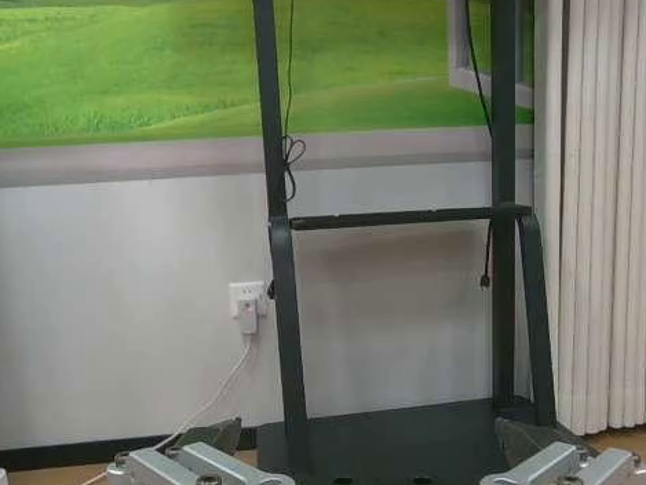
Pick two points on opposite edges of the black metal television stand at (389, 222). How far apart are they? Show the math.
Real span ≈ 55.2 cm
Edge pixels: (269, 224), (536, 221)
Span in pixels = √((536 - 269)² + (224 - 221)²) = 267 px
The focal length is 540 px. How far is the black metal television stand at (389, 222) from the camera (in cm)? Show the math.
Depth = focal length · real span / span in pixels = 540 · 55.2 / 267 = 111.6 cm
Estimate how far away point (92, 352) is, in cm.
130.5
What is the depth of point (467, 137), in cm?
131.2
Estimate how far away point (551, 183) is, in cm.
121.4
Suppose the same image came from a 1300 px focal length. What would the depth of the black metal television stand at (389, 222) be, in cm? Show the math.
Depth = focal length · real span / span in pixels = 1300 · 55.2 / 267 = 268.8 cm
